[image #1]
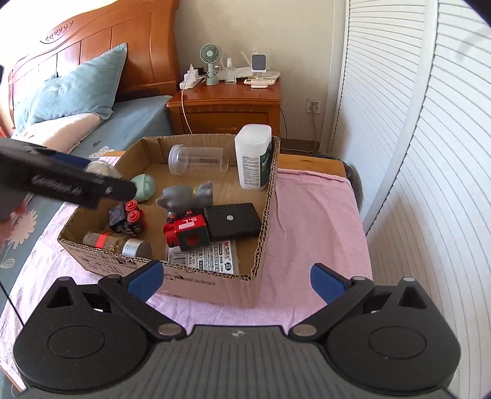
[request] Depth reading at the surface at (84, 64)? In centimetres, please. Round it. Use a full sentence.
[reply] The distance from the camera to the surface at (84, 64) comes out to 81 centimetres.
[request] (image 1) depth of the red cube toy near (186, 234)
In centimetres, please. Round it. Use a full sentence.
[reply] From where the picture was taken, the red cube toy near (186, 234) is about 25 centimetres away.
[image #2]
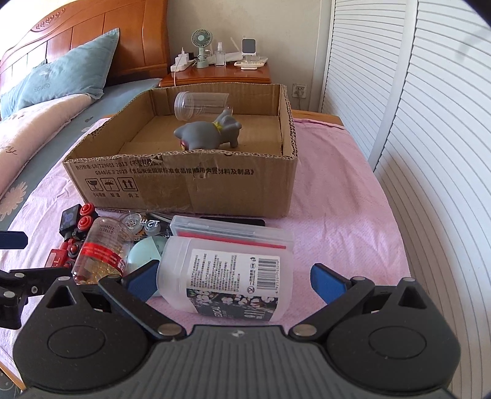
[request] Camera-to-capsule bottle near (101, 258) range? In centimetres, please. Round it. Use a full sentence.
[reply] The capsule bottle near (101, 258) appears at a camera distance of 16 centimetres.
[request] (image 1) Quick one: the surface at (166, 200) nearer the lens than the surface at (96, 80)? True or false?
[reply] True.
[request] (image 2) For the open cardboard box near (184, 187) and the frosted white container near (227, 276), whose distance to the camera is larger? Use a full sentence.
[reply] Looking at the open cardboard box near (184, 187) and the frosted white container near (227, 276), the one further back is the open cardboard box.
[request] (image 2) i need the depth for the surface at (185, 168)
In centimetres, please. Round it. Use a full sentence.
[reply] The camera sees the surface at (185, 168) at a depth of 19 centimetres.
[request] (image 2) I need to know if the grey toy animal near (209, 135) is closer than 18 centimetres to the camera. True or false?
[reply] False.
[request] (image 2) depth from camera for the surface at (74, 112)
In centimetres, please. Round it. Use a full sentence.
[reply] The surface at (74, 112) is at a depth of 70 centimetres.
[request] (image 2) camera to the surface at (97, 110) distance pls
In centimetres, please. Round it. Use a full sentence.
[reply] The distance from the camera to the surface at (97, 110) is 72 centimetres.
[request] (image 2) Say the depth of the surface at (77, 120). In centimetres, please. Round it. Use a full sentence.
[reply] The surface at (77, 120) lies at roughly 68 centimetres from the camera.
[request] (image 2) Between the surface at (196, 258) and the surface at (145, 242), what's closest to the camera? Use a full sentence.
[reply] Looking at the surface at (196, 258) and the surface at (145, 242), the camera sits closer to the surface at (196, 258).
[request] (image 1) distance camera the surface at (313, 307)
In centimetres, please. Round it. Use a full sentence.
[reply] The distance from the camera to the surface at (313, 307) is 23 centimetres.
